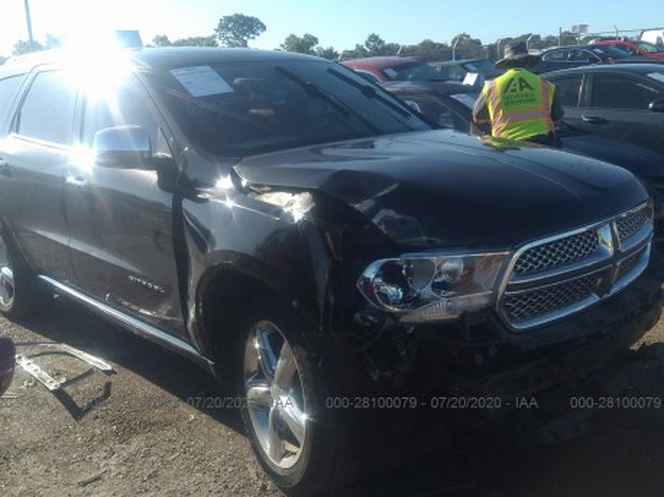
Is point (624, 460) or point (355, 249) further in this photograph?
point (624, 460)

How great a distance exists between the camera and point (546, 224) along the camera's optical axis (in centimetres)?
270

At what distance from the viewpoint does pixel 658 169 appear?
587 centimetres

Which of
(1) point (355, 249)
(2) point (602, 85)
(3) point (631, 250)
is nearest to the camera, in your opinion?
(1) point (355, 249)

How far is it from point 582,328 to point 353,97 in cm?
204

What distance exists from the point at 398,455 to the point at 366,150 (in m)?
1.38

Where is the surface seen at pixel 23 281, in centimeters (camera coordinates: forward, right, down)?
(519, -217, 23)

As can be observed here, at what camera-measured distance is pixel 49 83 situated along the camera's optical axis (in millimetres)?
4681

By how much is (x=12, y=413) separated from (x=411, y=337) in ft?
8.84

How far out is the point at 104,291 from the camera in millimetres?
4128

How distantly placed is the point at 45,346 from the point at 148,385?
1110 mm

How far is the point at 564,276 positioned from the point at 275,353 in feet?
3.91

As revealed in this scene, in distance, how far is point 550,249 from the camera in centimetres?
274

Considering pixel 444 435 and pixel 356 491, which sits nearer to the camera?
pixel 444 435

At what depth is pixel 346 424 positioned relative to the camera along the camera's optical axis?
2679 millimetres

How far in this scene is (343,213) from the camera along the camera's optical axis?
268cm

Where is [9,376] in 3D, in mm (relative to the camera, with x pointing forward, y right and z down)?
(1758, -765, 303)

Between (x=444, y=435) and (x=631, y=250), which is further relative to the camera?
(x=631, y=250)

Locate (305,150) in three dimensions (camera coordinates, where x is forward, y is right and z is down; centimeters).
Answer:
(345, -12, -45)

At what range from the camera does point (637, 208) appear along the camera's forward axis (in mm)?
3188

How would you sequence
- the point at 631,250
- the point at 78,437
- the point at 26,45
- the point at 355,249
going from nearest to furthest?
the point at 355,249 → the point at 631,250 → the point at 78,437 → the point at 26,45

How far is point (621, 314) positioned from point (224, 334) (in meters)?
1.66

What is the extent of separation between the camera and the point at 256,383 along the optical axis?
323 cm
